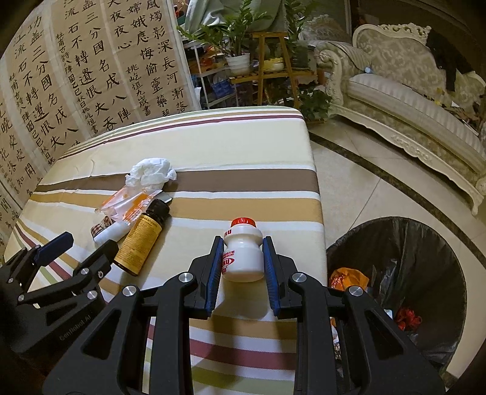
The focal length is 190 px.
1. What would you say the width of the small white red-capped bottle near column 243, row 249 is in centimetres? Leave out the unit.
2.2
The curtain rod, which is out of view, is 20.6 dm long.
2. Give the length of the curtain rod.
20.6 dm
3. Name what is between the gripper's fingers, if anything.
a small white bottle with a red top
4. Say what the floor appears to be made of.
tiles
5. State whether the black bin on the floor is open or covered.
open
